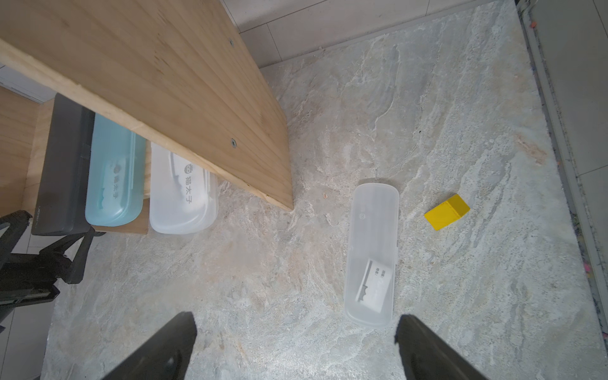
> If you had to point to where the small yellow block located at (x=452, y=209) is, would you point left or right of centre?
right
> Suppose the image is cut down the middle and the two halves trade places. Would the part of the black case located at (x=60, y=219) then sit in the right-hand half?
yes
